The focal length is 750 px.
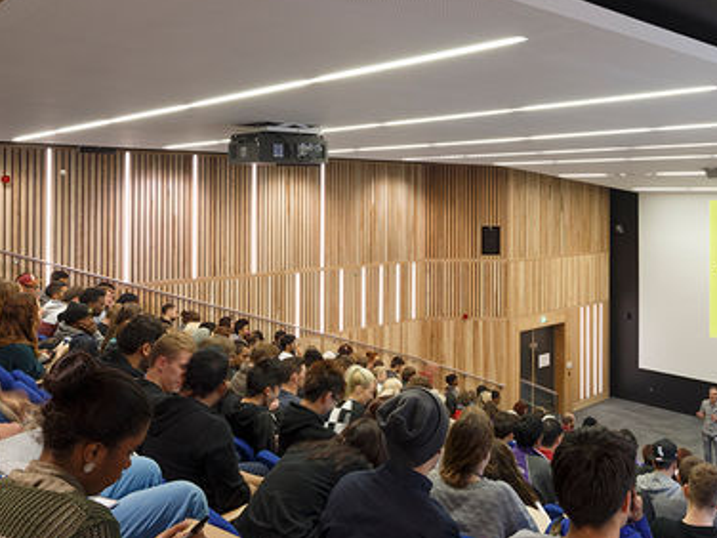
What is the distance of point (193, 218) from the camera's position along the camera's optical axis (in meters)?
14.1

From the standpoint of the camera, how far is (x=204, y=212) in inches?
562

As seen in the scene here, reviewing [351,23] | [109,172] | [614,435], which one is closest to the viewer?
[614,435]

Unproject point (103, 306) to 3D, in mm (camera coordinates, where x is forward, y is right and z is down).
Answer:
(9120, -2881, 430)

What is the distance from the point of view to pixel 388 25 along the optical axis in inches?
148

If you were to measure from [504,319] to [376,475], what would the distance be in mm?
15023

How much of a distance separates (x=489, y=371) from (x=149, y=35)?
14.3 meters

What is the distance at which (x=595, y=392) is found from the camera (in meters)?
19.1

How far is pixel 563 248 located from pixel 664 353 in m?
3.57

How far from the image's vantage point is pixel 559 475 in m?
2.16

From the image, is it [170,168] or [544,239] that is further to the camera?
[544,239]

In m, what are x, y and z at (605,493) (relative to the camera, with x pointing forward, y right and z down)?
(2.03, 0.69, 0.63)

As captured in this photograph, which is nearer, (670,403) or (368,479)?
(368,479)

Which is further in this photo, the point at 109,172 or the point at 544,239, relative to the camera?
the point at 544,239

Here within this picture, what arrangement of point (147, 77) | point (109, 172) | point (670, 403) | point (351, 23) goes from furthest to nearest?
point (670, 403) > point (109, 172) > point (147, 77) > point (351, 23)

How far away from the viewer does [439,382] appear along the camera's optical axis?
1607cm

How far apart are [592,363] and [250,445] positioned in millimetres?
15587

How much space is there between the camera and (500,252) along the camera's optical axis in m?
17.3

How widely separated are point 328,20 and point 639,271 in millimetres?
16400

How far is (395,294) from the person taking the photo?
55.1 ft

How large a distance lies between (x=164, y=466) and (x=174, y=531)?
5.29 ft

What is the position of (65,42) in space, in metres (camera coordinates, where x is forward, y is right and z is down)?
(4.32, -1.56, -1.22)

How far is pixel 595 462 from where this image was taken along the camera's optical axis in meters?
2.09
